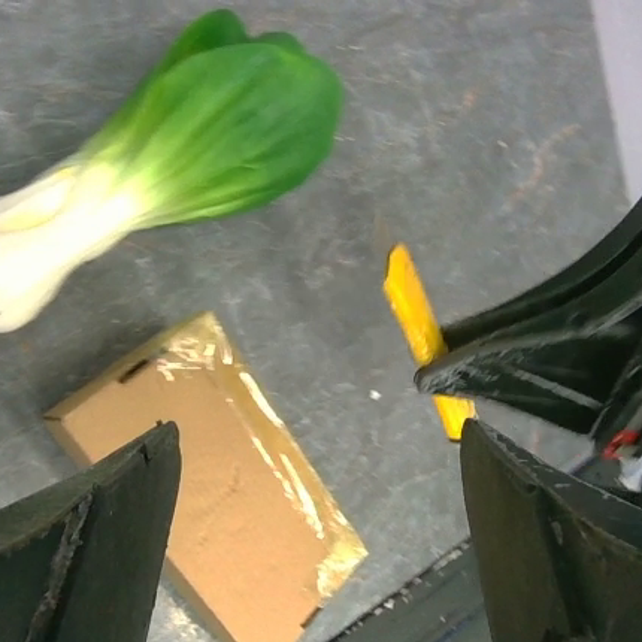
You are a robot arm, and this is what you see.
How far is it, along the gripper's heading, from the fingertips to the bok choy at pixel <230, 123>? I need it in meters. About 0.206 m
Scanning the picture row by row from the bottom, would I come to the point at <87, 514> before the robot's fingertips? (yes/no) Yes
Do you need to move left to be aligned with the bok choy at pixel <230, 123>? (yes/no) Yes
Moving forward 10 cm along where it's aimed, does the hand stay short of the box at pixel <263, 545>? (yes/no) No
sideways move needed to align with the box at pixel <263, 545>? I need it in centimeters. Left 3.2 cm
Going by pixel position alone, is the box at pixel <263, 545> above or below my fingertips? Below
